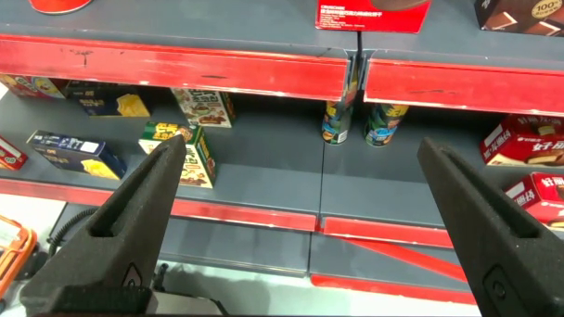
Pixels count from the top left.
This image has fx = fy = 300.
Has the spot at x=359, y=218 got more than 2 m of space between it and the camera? no
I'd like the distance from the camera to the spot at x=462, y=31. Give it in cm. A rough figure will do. 31
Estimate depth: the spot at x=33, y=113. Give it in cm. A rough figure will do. 80
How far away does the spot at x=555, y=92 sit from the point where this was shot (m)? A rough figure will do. 0.30
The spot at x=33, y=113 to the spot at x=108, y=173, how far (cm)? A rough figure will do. 34
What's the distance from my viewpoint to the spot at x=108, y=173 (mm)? 678
